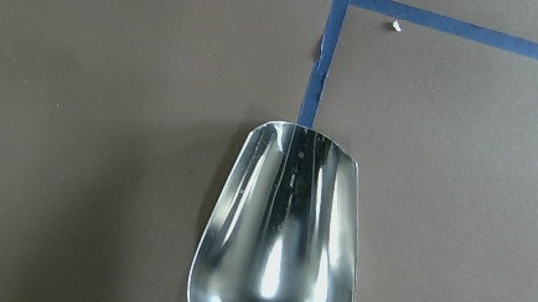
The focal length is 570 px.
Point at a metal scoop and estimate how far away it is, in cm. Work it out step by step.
Position in the image: (273, 276)
Endpoints: (195, 251), (356, 260)
Span in pixels = √((356 - 195)² + (260 - 251)²) = 161 px
Real span ≈ 9.8 cm
Depth = focal length · real span / span in pixels = 570 · 9.8 / 161 = 34.7 cm
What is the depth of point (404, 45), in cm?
37.1
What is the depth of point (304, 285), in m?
0.342
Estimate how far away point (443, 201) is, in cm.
37.1
